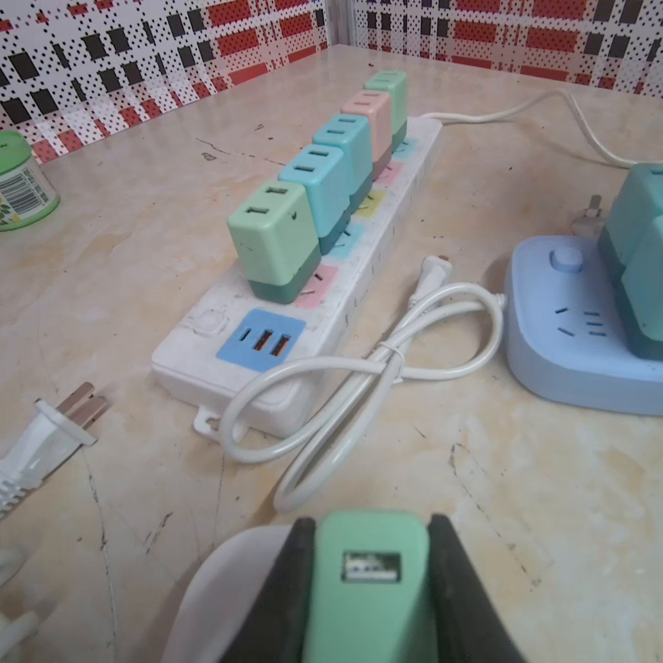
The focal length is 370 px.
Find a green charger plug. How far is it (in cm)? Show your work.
Pixel: (368, 579)
Endpoints: (311, 587), (428, 587)
Size in pixels = 428 - 311 = 117 px
Physical size ~ 2.3 cm
Distance = focal length * physical size / size in pixels = 370 * 2.3 / 117 = 7.3 cm
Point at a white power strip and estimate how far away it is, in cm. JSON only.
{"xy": [187, 355], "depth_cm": 18.1}
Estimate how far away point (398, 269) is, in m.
0.261
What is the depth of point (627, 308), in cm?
17.5
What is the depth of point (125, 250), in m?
0.291
